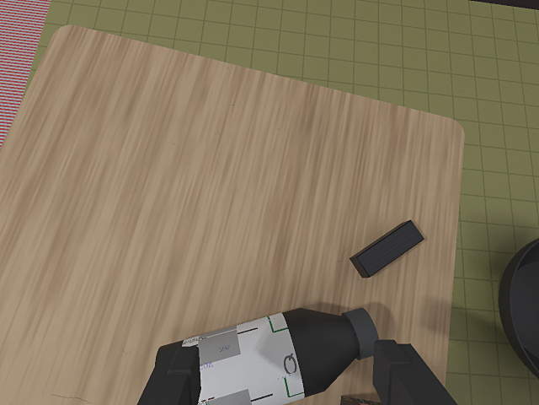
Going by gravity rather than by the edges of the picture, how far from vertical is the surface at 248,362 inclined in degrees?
73
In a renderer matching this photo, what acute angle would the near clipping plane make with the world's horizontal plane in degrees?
14
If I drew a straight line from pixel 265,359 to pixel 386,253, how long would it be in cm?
11.6
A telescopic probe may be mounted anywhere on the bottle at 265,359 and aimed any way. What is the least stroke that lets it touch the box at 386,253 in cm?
2.3
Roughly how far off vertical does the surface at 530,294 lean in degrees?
90
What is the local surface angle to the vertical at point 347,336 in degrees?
61
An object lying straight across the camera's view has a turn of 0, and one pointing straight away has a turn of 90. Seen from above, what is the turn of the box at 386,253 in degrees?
32
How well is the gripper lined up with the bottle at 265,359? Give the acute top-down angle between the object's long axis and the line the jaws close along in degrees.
13
